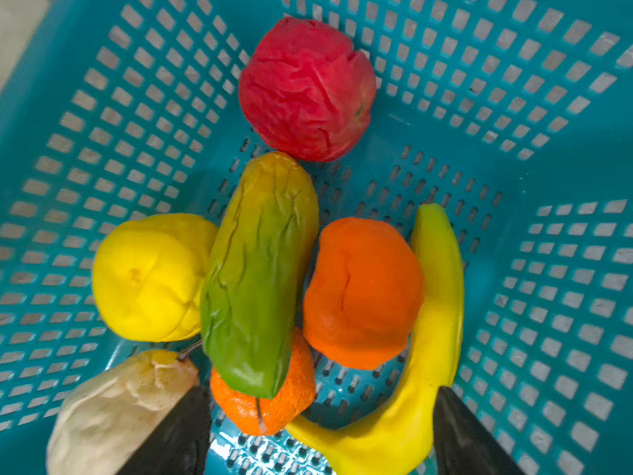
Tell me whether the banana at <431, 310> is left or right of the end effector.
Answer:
Hmm, right.
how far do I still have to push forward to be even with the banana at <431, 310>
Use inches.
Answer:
Still 2.6 in.
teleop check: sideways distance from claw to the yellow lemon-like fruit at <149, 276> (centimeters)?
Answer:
8.3 cm to the left.
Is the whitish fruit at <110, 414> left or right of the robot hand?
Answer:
Left, judging by the image.
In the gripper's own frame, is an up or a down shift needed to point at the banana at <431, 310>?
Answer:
In the gripper's frame, the vertical direction toward the banana at <431, 310> is down.
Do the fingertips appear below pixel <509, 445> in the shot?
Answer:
No.
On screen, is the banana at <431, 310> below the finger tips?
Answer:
No.
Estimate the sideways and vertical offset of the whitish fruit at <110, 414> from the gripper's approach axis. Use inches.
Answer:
It's 4.0 in to the left and 2.5 in down.
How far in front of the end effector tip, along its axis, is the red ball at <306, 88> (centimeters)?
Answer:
Around 10.3 cm forward.
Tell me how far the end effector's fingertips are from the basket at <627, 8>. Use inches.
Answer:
That's about 6.1 in.
